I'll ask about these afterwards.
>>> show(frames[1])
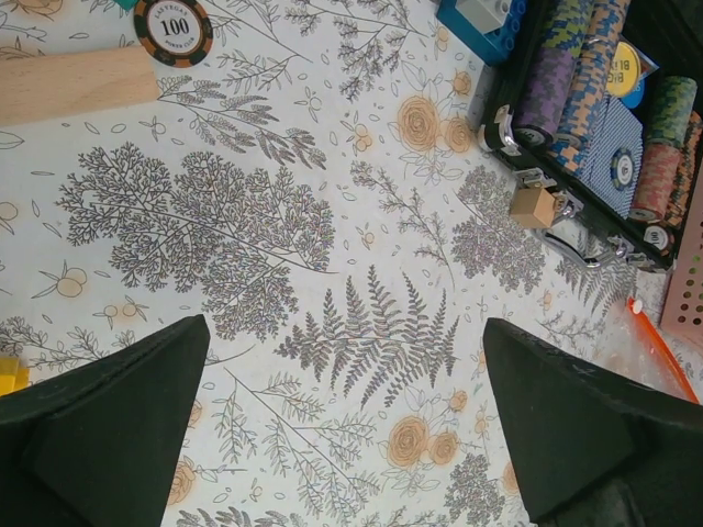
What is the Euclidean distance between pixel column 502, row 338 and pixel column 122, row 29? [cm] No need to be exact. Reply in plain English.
I get 23cm.

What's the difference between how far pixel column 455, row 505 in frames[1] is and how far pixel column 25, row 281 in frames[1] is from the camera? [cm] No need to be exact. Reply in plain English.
The gap is 17cm.

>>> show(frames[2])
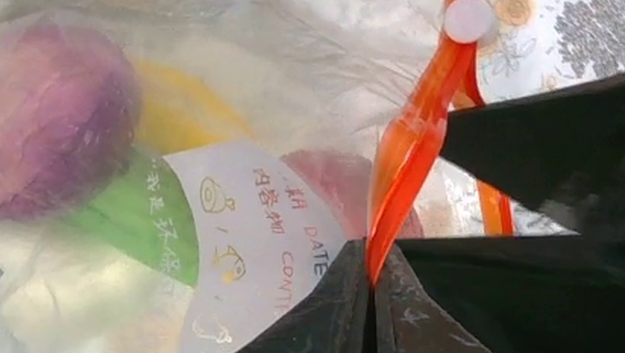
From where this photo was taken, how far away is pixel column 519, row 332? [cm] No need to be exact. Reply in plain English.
Pixel column 519, row 332 sits about 14cm away.

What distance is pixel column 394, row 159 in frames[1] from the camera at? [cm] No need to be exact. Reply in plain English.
It's about 33cm away.

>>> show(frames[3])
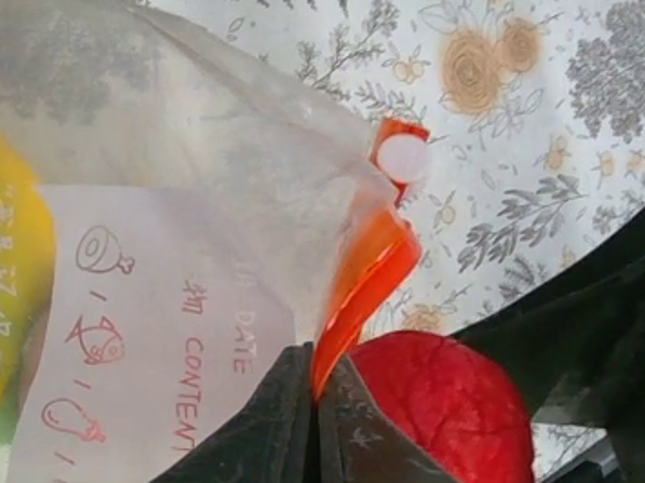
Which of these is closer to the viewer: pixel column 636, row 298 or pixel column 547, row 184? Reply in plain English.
Pixel column 636, row 298 is closer.

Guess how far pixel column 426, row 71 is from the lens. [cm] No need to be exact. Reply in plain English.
It's roughly 40cm from the lens.

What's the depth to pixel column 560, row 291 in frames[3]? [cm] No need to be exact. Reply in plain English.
Roughly 21cm from the viewpoint.

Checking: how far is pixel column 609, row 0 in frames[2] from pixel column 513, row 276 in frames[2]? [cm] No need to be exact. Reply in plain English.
Approximately 44cm.

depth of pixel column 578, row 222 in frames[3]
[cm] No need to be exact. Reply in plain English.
46cm from the camera.

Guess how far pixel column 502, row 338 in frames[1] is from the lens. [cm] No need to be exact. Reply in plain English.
Maybe 13cm.

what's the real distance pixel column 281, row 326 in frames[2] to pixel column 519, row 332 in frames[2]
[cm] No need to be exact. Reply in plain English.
My estimate is 7cm.

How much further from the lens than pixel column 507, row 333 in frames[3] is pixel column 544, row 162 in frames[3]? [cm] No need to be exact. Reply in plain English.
My estimate is 23cm.

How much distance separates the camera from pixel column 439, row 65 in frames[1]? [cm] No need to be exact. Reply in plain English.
It's roughly 35cm from the lens.

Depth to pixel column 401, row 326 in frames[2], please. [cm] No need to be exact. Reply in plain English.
About 9cm from the camera.

